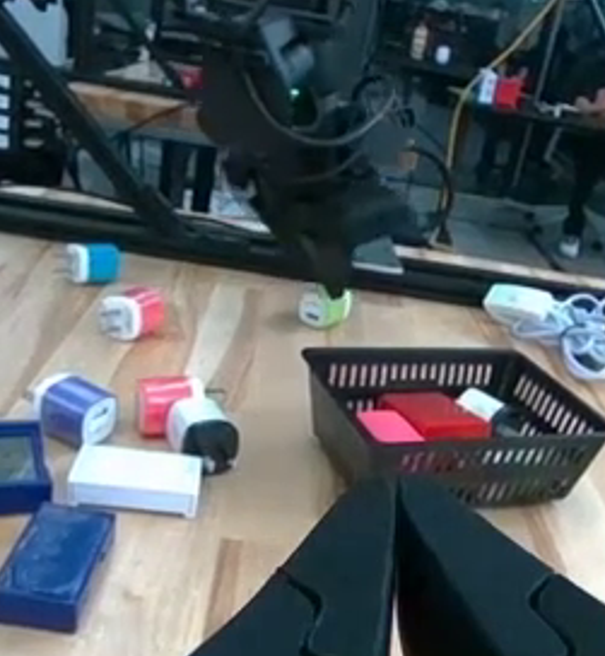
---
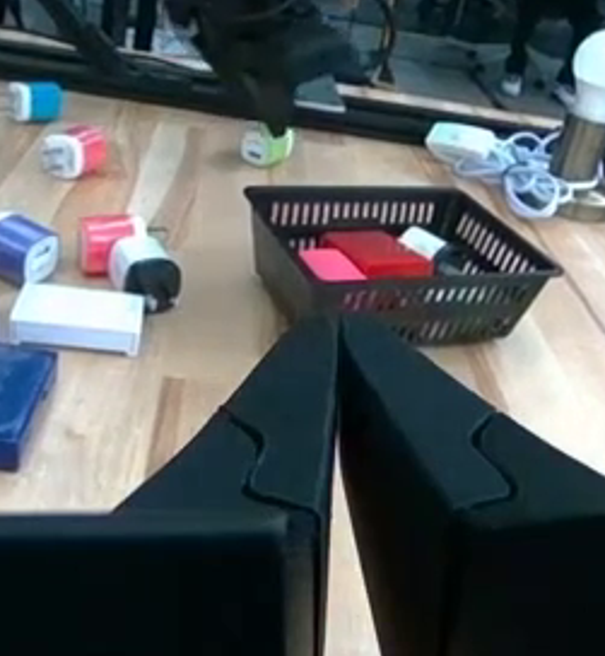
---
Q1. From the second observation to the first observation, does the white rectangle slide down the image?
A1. Yes.

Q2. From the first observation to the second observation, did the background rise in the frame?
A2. Yes.

